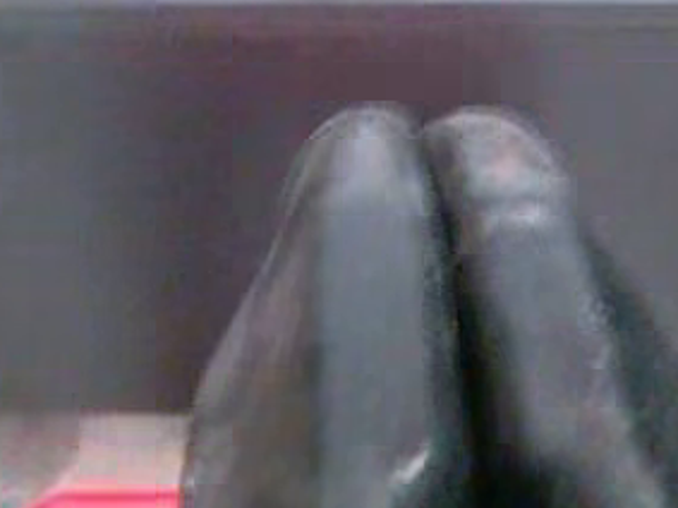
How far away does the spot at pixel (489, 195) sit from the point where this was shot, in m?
It's about 0.073 meters away.
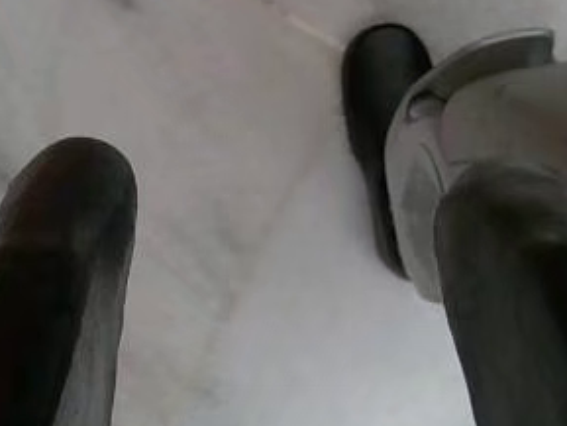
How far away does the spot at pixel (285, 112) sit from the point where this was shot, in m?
It's about 0.607 meters away.
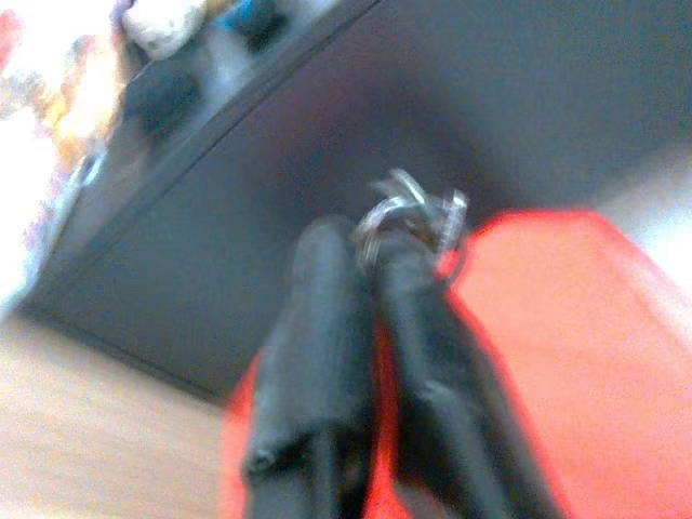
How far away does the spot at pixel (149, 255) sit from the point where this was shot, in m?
It's about 0.389 meters away.
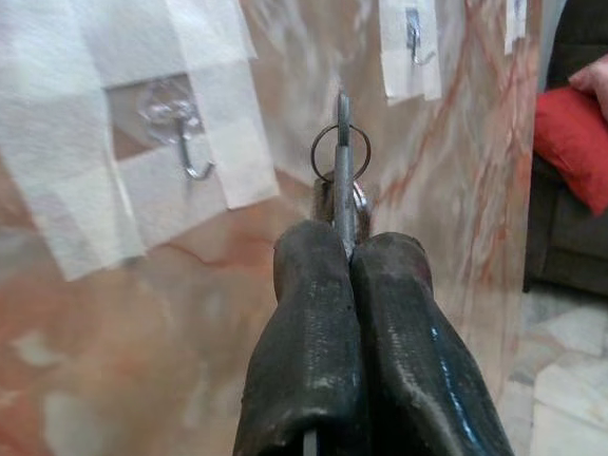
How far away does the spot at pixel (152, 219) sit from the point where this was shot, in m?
It's about 0.147 meters away.
